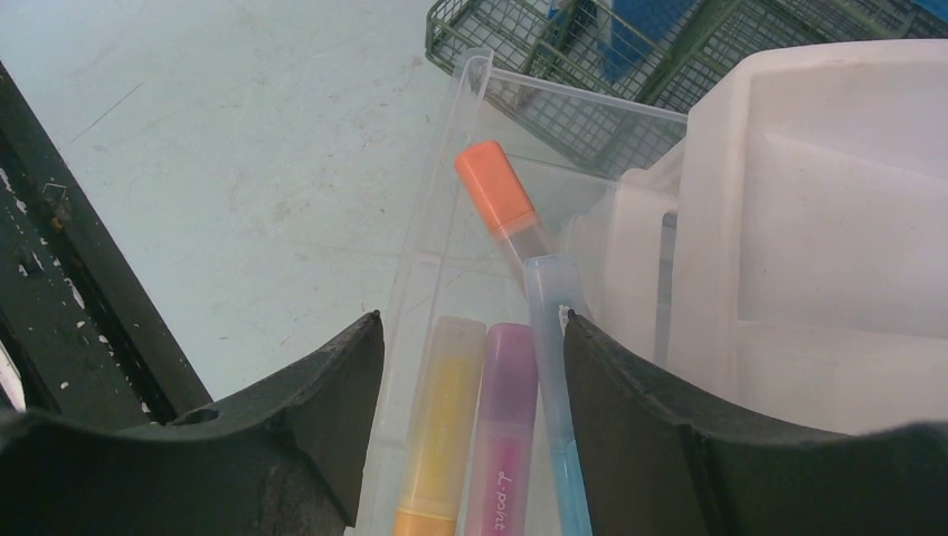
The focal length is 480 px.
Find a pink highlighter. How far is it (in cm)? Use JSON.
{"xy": [508, 380], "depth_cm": 19.7}
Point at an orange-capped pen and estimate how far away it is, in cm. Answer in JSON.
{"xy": [482, 164], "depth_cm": 22.0}
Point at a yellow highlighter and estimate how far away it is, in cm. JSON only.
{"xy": [445, 402], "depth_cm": 19.4}
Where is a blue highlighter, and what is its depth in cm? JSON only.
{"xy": [551, 273], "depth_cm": 19.3}
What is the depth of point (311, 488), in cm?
8.3
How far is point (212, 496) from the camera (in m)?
0.054
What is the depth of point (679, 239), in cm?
17.8
